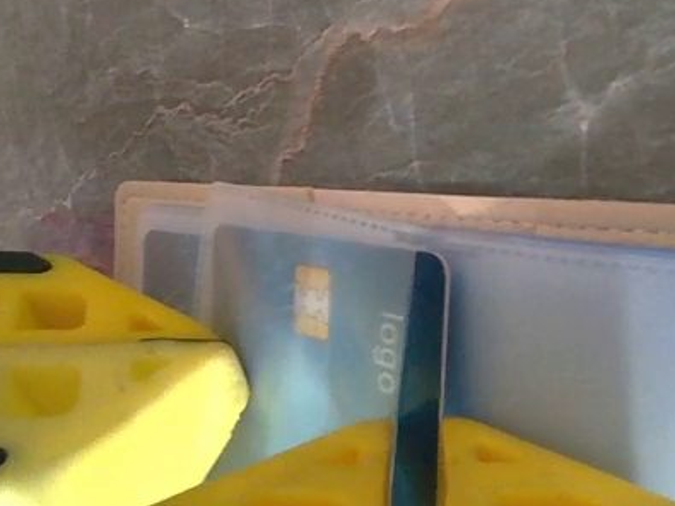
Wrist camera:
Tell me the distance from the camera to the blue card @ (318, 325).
10.6 centimetres

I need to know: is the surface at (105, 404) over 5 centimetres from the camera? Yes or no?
Yes

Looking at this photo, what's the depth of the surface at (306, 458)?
8.1 centimetres

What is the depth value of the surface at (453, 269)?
9.1 centimetres

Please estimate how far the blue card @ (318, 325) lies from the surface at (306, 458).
2.8 centimetres

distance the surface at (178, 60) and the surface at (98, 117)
3.6 centimetres

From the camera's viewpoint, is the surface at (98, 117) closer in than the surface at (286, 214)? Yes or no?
No

